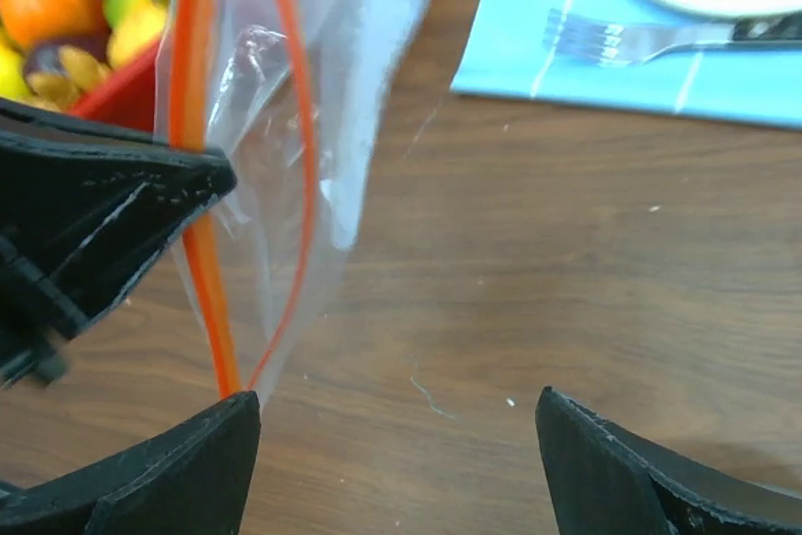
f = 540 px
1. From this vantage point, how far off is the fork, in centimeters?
31.8
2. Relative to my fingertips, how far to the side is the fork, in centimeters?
12.1 to the right
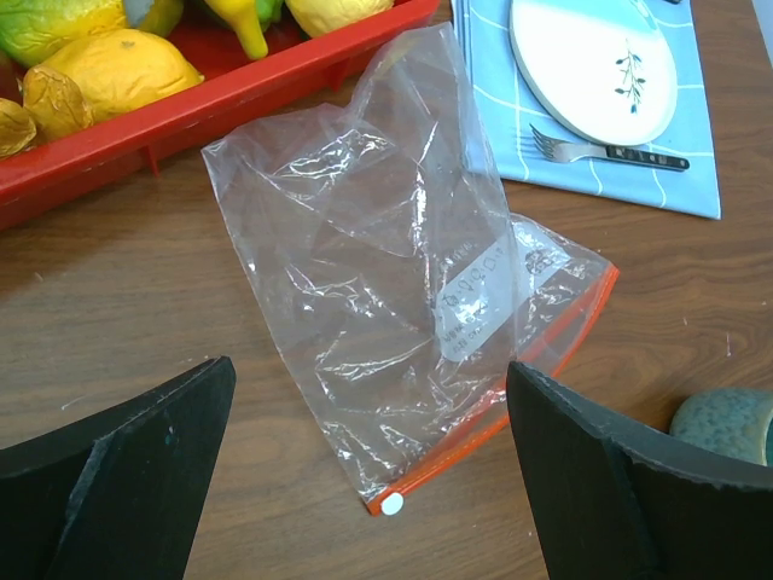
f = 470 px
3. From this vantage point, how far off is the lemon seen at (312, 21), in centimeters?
30.2
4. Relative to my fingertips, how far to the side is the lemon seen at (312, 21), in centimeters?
4.3 to the left
